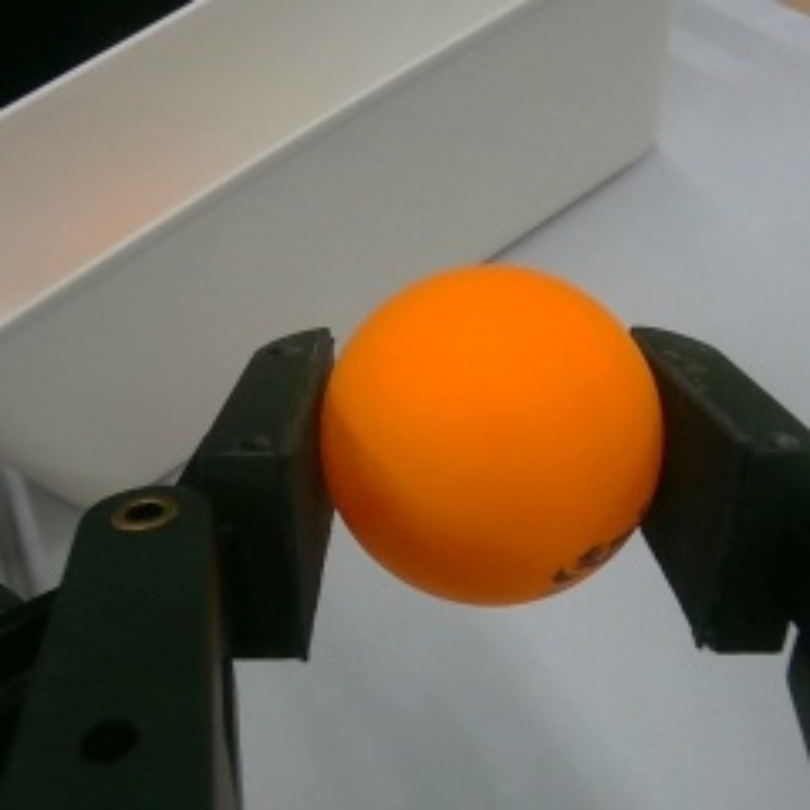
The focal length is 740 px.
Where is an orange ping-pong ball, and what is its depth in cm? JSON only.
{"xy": [491, 433], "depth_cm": 8.1}
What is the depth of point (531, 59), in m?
0.223
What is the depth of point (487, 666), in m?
0.206
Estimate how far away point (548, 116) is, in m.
0.245
